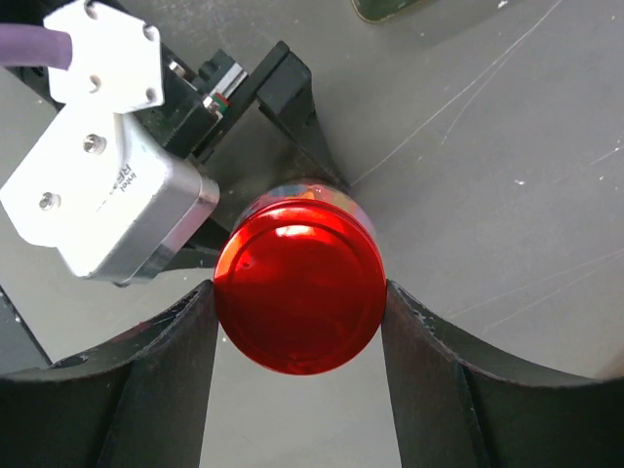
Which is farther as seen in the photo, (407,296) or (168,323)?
(407,296)

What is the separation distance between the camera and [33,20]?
13.7 centimetres

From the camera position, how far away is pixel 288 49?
0.473 feet

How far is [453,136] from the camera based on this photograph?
254 millimetres

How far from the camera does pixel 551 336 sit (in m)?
0.281

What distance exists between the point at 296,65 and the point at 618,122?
23.2 centimetres

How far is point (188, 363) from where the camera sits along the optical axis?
4.17 inches

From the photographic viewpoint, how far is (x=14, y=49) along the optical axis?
0.229 feet

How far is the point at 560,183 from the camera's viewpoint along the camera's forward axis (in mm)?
258

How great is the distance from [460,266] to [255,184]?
0.512 ft

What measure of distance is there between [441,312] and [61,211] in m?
0.250

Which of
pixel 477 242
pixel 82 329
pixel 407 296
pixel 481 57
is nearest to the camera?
pixel 407 296

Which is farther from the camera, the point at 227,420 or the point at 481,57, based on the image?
the point at 227,420

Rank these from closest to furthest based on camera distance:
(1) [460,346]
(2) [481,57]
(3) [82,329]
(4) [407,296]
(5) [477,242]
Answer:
(1) [460,346]
(4) [407,296]
(2) [481,57]
(5) [477,242]
(3) [82,329]

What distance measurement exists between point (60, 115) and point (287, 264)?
3.10 inches

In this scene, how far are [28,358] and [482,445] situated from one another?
345mm

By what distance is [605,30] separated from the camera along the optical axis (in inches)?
9.37

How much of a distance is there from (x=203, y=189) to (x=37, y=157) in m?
0.044

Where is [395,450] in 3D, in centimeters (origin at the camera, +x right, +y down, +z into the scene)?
(6.7, 17.2, 30.5)

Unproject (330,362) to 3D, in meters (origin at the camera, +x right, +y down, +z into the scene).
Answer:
(0.007, 0.046, 0.141)

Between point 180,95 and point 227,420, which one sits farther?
point 227,420

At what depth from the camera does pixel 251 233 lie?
0.435 ft

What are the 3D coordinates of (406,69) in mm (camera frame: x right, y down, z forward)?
(61, -109, 246)
